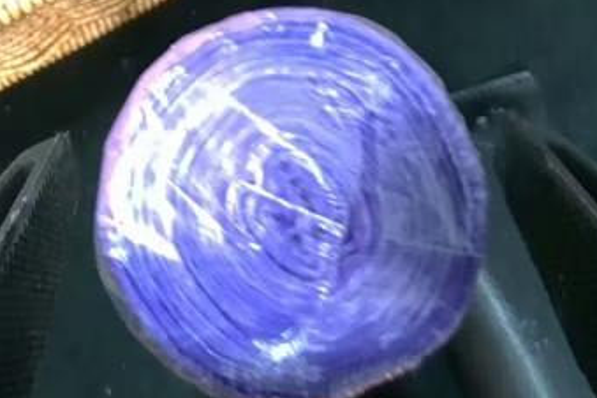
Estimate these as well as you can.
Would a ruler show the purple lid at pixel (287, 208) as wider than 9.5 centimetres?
no
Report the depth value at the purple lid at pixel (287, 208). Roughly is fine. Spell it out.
eight centimetres
